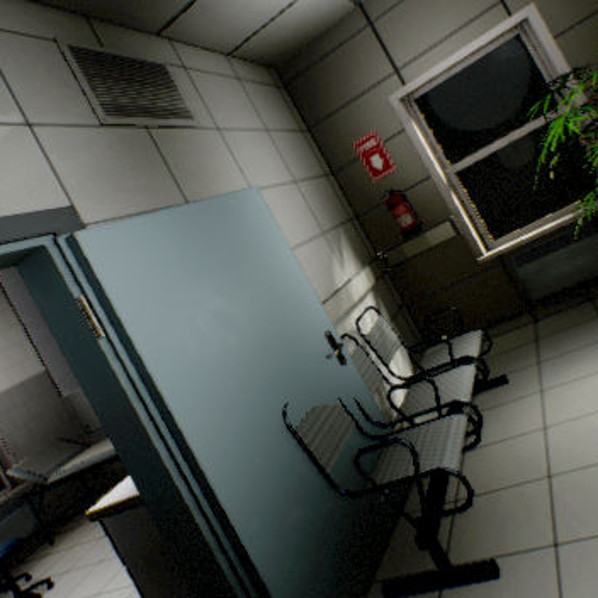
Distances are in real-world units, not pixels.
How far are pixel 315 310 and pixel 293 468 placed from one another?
3.27 ft

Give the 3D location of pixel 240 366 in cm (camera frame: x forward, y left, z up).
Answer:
(253, 28, -30)

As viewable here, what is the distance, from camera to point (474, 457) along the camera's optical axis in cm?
334

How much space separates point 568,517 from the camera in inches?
97.4

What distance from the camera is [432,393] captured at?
10.8 feet

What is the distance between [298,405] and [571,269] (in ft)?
10.2

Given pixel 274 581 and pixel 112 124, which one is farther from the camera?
pixel 112 124

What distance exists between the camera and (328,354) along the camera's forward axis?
318cm

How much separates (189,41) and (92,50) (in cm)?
114

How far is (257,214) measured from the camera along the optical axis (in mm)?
3152

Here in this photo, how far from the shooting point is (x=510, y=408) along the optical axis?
3.70 metres

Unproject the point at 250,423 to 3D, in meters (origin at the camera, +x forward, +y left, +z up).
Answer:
(2.44, 0.22, -0.54)

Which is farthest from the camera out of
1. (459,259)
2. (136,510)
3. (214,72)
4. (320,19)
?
(459,259)

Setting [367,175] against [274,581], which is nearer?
[274,581]

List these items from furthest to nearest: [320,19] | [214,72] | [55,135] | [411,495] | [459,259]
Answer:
[459,259]
[320,19]
[214,72]
[411,495]
[55,135]

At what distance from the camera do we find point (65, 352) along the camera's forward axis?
2.17 meters

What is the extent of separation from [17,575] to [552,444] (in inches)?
225

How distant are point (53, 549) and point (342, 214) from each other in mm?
4891

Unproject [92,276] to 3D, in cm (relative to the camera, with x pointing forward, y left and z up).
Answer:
(208, 80, 9)

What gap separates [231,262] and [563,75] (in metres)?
3.11

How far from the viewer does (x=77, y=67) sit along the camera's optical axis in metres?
2.64

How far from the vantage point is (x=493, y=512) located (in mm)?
2773
